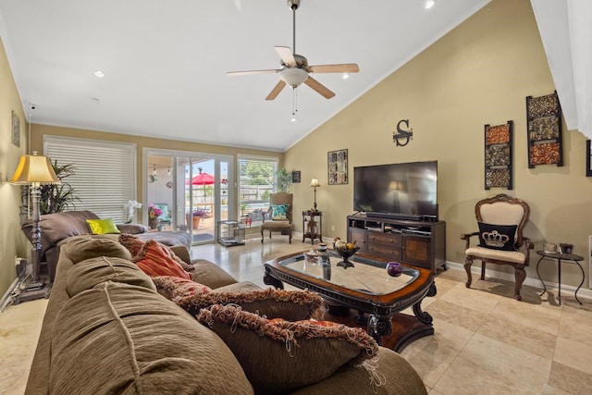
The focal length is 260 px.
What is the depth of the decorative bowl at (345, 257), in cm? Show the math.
Edge pixels: (335, 249), (359, 249)
Actual size ≈ 24.4 cm
Size in the image = 359 − 335 = 24 px
Depth = focal length × actual size ÷ size in the image = 260 × 24.4 ÷ 24 = 264.3 cm
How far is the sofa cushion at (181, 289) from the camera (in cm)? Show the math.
Edge pixels: (155, 285), (212, 291)
Actual size ≈ 23.9 cm
Size in the image = √((212 − 155)² + (291 − 285)²) = 57 px
Depth = focal length × actual size ÷ size in the image = 260 × 23.9 ÷ 57 = 109.0 cm
